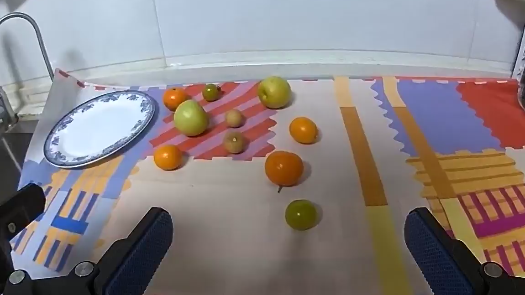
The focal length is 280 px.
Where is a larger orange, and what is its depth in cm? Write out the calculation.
Location: (283, 166)
Edges: (265, 168), (303, 168)
Apparent size = 303 - 265 = 38 px
True size ~ 4.1 cm
Depth = focal length * true size / apparent size = 280 * 4.1 / 38 = 30.2 cm
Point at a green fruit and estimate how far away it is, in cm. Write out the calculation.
Location: (189, 117)
Edges: (178, 130), (202, 108)
Apparent size = sqrt((202 - 178)**2 + (130 - 108)**2) = 33 px
True size ~ 4.4 cm
Depth = focal length * true size / apparent size = 280 * 4.4 / 33 = 37.3 cm
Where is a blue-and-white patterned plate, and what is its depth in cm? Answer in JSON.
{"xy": [108, 121], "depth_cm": 41.9}
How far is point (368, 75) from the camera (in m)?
0.485
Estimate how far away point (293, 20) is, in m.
0.447
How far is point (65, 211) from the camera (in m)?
0.258
